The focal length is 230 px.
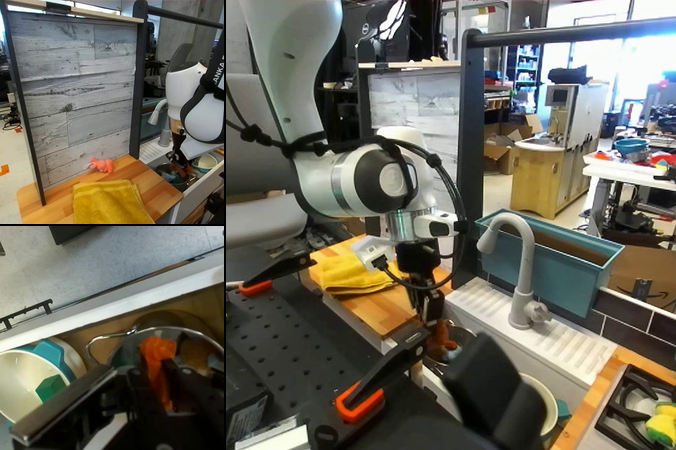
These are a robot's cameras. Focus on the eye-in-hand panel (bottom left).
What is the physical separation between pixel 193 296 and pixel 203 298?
0.010 metres

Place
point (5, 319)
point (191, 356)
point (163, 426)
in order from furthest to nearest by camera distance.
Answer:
1. point (5, 319)
2. point (191, 356)
3. point (163, 426)

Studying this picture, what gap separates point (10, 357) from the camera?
32.0cm

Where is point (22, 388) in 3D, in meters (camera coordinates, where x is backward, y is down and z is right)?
(-0.347, 0.076, -0.136)

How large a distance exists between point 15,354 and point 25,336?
0.102m

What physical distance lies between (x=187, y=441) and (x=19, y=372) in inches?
12.42

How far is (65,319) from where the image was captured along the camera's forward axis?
0.718ft

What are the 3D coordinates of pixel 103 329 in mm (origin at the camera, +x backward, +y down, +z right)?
(-297, -11, -12)

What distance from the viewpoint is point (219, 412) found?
0.086 m

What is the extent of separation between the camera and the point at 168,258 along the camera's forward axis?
0.696m

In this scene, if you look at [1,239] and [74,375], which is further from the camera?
[1,239]

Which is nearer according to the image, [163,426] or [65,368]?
[163,426]

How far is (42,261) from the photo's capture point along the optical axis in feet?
2.658

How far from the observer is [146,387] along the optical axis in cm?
10.4

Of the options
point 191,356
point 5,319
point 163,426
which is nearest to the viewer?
point 163,426

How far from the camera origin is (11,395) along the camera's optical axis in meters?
0.329

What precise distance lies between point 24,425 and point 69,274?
0.768 meters

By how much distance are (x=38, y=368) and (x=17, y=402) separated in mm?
56

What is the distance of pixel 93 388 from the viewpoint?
4.35 inches

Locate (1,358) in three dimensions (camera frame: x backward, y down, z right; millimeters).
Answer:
(-301, 27, -145)

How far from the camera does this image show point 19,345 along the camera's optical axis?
0.247 m

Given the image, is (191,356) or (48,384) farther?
(48,384)

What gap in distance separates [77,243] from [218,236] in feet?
1.406
